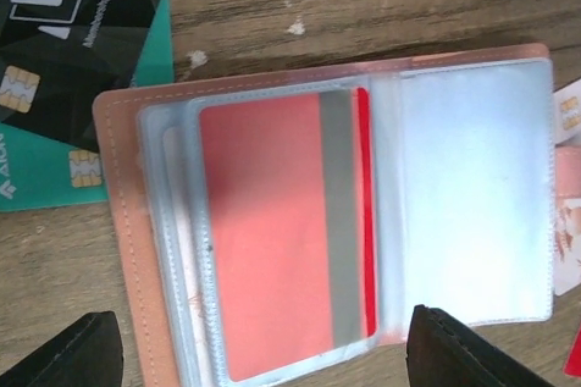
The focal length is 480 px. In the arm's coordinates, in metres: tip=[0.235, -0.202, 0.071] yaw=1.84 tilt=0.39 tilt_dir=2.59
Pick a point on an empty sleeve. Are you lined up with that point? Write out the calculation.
Empty sleeve: at (471, 197)
Going straight down, the gripper lands at: (219, 259)
Error right in the image ≈ 0.088 m
Error up in the image ≈ 0.011 m
Image right, in the arm's axes = (cos(yaw), sin(yaw)) = (cos(1.84), sin(1.84)) = (-0.266, 0.964)
Image up, in the arm's axes = (-sin(yaw), cos(yaw)) = (-0.964, -0.266)
Move = error right × image right + error up × image up = 0.088 × (-0.266, 0.964) + 0.011 × (-0.964, -0.266) = (-0.034, 0.082) m
New position = tip + move = (0.235, -0.202) + (-0.034, 0.082) = (0.201, -0.120) m
Distance to move = √((-0.034)² + 0.082²) = 0.089 m
Lined up (within 0.02 m)? 0.089 ≥ 0.02, so no
